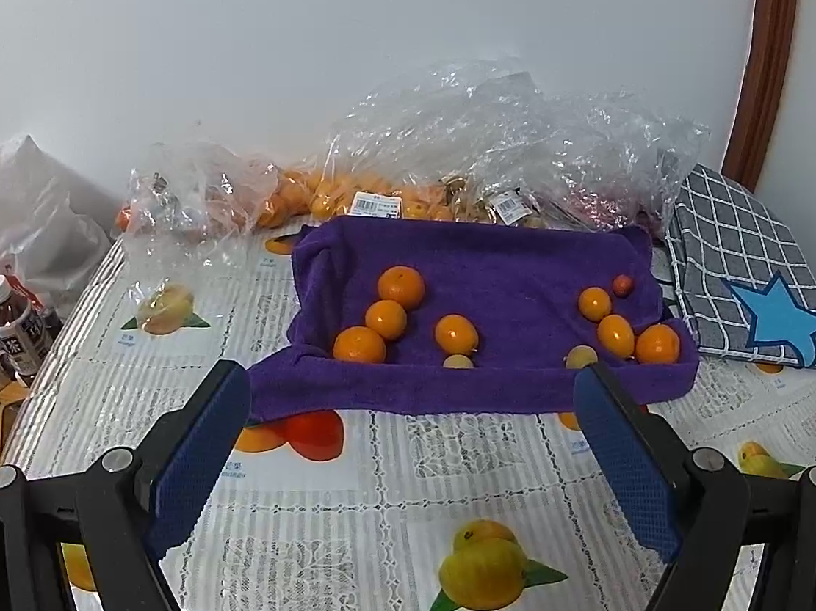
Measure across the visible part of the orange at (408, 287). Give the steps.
Physical span ≈ 4.3 cm
Opposite edges: (381, 275), (424, 295)
Span in the image = √((424 − 381)² + (295 − 275)²) = 47 px
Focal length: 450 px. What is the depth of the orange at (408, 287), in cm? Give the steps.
Distance = focal length × physical span ÷ span in the image = 450 × 4.3 ÷ 47 = 41.2 cm
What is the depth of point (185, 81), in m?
0.522
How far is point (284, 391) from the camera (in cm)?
30.1
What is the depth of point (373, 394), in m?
0.311
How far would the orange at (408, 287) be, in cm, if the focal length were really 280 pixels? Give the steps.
Distance = focal length × physical span ÷ span in the image = 280 × 4.3 ÷ 47 = 25.6 cm
